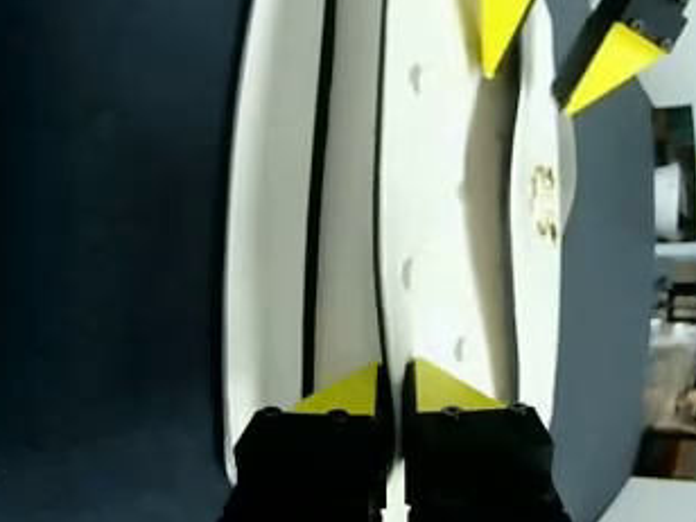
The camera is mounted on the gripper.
(1) Camera distance of pixel (159, 209)?
1: 12cm
2: 8cm
Solution: 1
(2) Estimate depth: pixel (660, 64).
1: 20cm
2: 30cm
3: 13cm
4: 47cm
Solution: 4
(3) Which of pixel (679, 190) and pixel (606, 82) is at the greater distance from the camera?
1: pixel (606, 82)
2: pixel (679, 190)
Solution: 2
(4) Can you tell how far pixel (96, 281) is from the camera?
1: 22cm
2: 11cm
Solution: 2
(5) What's the camera's distance to pixel (242, 84)?
1: 14cm
2: 20cm
3: 31cm
4: 9cm
Solution: 1
(6) the depth at pixel (21, 213)?
1: 10cm
2: 19cm
Solution: 1
(7) Work out how far pixel (21, 213) is from pixel (606, 82).
1: 17cm
2: 8cm
Solution: 1
